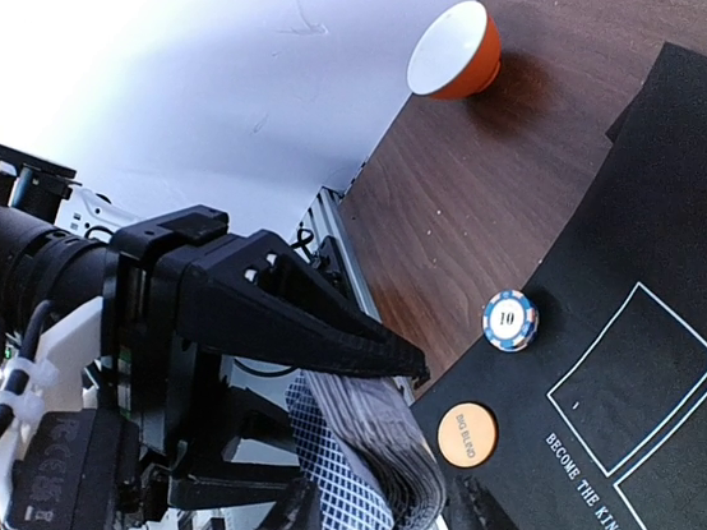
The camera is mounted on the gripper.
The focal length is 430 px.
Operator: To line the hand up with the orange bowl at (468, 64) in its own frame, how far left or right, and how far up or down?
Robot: It's 83 mm to the right and 112 mm up.
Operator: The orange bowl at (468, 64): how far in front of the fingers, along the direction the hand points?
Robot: I'd say 346 mm.
